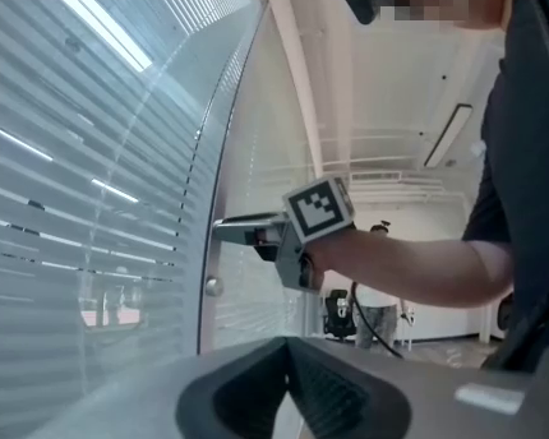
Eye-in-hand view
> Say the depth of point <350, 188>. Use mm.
3346 mm.
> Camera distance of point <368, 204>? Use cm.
359.0 cm.
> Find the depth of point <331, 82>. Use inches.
85.8 in.
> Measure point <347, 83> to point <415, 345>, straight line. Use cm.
424.1 cm.
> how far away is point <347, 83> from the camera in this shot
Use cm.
215.3 cm.
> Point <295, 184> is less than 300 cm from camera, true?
Yes.
